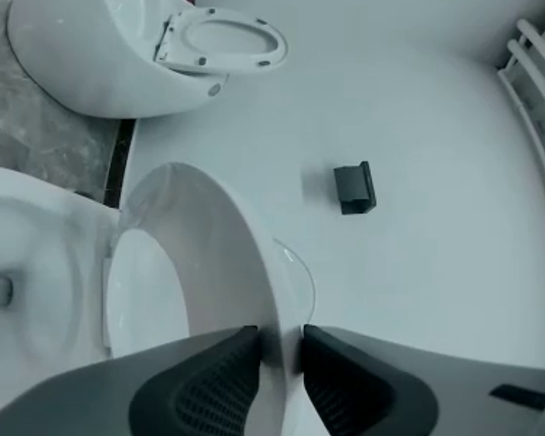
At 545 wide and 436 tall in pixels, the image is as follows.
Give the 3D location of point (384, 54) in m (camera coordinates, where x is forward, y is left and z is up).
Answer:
(1.062, -0.679, 0.999)

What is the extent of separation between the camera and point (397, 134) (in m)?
0.91

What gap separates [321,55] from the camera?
1.04 meters

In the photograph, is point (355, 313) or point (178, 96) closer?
point (178, 96)

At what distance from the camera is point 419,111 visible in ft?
3.11

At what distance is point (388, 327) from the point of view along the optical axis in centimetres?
69.4

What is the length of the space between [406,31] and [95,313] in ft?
6.28

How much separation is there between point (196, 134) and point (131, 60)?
1.551ft

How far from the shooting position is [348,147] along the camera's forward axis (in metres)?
0.88

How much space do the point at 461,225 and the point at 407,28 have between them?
4.097 ft

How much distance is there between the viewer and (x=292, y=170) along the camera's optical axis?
855 millimetres

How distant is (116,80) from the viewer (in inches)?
18.90

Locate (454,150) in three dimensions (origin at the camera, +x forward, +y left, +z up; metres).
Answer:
(0.890, -0.916, 0.341)

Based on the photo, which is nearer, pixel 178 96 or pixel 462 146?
pixel 178 96

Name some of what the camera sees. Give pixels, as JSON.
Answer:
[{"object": "toilet seat", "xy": [227, 255]}]

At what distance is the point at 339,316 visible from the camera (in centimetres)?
71.0

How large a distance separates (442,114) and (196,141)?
1280mm

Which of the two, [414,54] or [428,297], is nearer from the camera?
[428,297]
